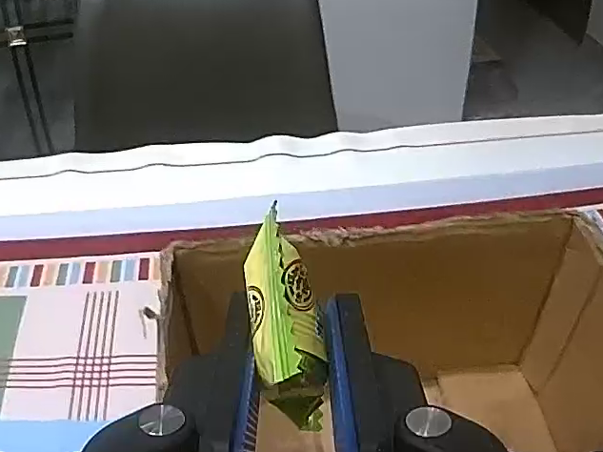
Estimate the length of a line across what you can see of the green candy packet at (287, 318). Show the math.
Real size ≈ 1.3 cm
Opposite edges: (250, 324), (318, 314)
Size in the image = √((318 − 250)² + (324 − 314)²) = 69 px
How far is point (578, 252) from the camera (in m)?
0.303
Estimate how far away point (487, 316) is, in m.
0.342
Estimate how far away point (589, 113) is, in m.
2.107
